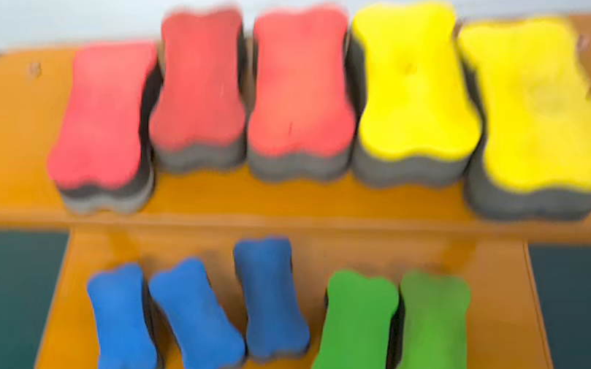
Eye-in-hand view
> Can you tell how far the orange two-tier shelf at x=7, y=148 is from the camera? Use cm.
About 20.5 cm
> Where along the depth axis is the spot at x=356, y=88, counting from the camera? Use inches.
About 8.3 in
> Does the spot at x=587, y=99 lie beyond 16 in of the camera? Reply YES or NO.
NO
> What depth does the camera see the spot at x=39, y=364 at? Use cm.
About 28.3 cm
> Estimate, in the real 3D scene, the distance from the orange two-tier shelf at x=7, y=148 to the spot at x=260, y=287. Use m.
About 0.164 m
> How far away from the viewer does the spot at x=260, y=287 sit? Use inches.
About 11.8 in
